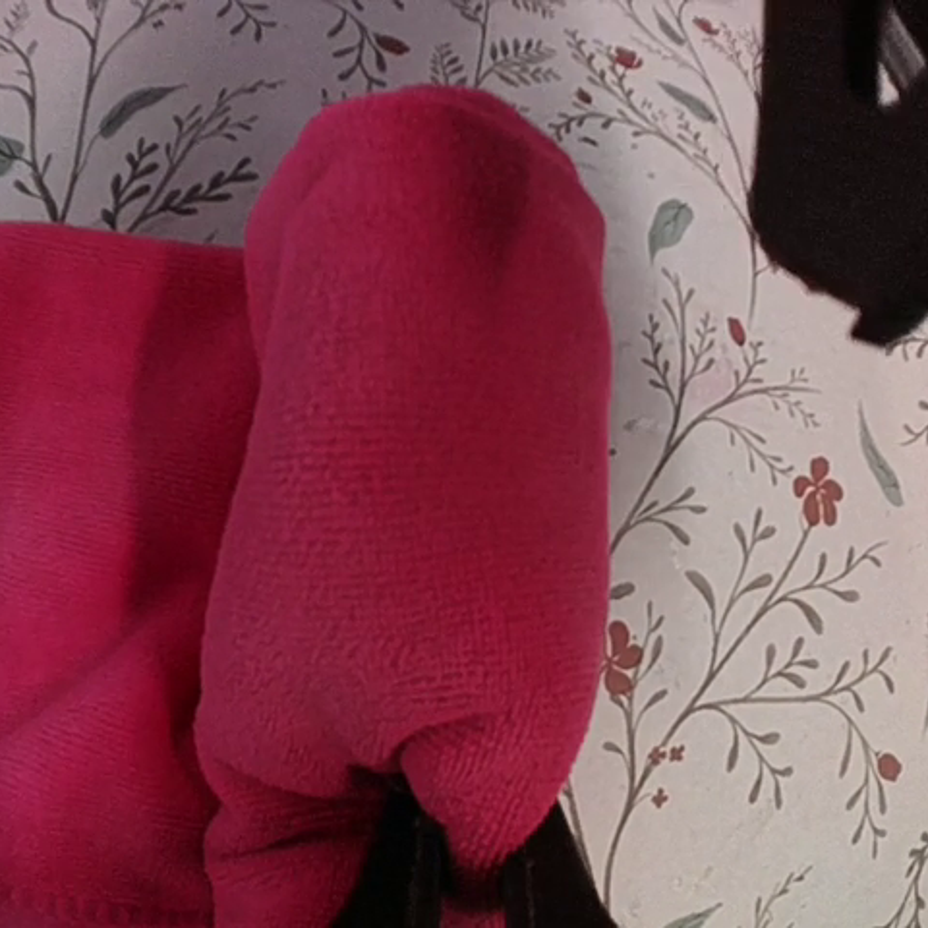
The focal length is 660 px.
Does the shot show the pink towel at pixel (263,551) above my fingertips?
yes
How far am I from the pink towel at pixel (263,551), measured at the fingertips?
5.3 cm
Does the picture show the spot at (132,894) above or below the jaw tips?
below
